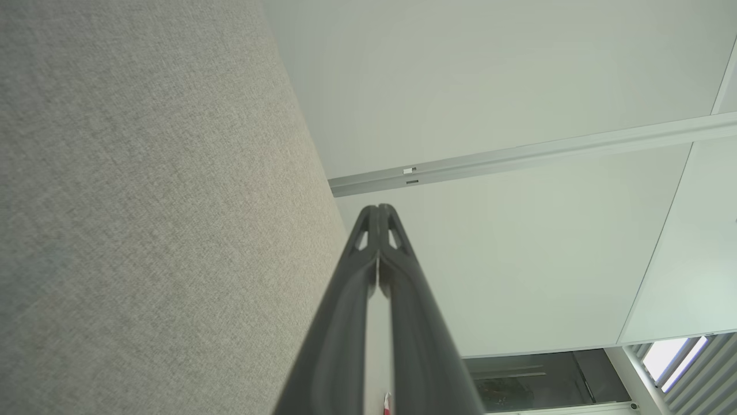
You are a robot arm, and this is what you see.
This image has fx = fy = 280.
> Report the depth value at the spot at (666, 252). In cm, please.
The depth is 78.3 cm.
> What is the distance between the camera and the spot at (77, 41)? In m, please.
Estimated at 0.124 m.
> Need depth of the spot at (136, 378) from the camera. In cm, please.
About 13.3 cm from the camera.
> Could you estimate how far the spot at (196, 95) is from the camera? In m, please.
0.193 m, roughly.
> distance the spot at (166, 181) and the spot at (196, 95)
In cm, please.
6.9 cm or so.
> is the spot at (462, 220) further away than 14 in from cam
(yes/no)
yes
